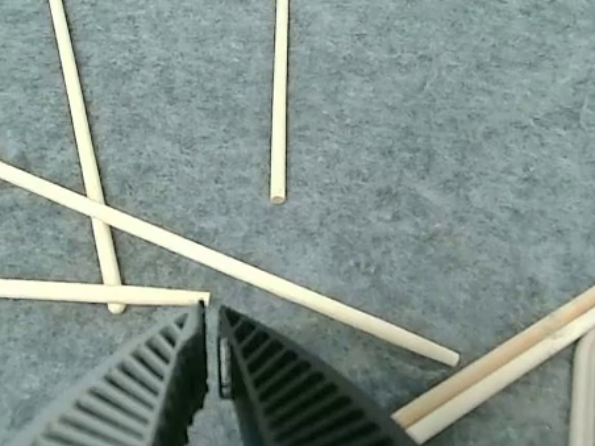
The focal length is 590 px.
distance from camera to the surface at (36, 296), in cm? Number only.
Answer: 18.5
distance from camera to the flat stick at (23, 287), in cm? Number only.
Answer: 18.6
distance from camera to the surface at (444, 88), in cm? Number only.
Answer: 26.2
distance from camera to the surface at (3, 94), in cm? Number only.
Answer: 22.8
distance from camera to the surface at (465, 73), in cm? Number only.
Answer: 27.0
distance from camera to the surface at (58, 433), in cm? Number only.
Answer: 8.9
